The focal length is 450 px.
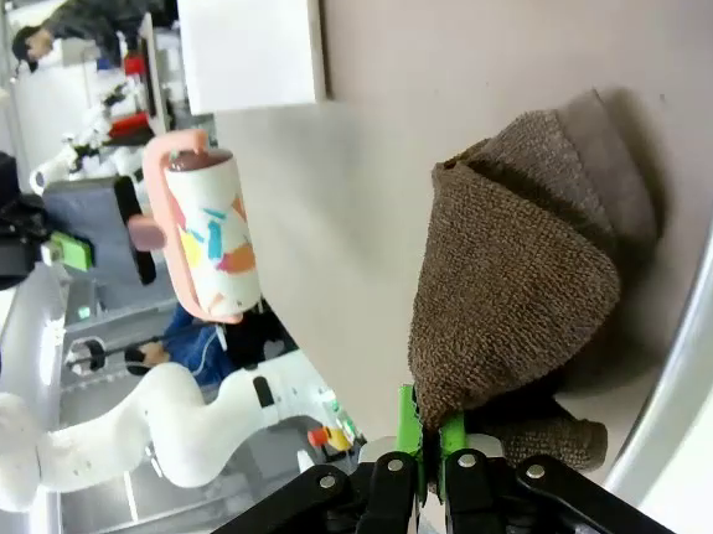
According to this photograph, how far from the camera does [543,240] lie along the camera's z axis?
4.71 inches

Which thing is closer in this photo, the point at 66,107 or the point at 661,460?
the point at 661,460

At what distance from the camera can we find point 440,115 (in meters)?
0.222

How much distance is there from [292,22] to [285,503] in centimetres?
30.7

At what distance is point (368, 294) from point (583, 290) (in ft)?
0.806

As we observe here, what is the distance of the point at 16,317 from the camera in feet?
10.619

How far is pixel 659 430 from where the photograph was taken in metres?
0.125

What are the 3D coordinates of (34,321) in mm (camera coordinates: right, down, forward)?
(-3177, 518, 3654)

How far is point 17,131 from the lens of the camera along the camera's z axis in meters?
3.938

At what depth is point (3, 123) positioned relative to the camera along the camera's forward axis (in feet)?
11.590

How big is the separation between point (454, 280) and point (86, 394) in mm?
4572

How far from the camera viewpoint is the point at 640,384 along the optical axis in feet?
0.492

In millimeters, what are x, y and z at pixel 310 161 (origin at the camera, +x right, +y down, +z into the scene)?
(-40, -93, 391)

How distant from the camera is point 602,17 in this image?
0.124 m

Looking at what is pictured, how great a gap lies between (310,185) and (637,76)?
0.316 m

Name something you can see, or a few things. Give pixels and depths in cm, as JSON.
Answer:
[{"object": "cloth", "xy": [521, 293], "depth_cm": 12.2}]

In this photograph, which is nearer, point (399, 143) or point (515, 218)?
point (515, 218)

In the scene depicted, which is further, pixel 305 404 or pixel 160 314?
pixel 160 314
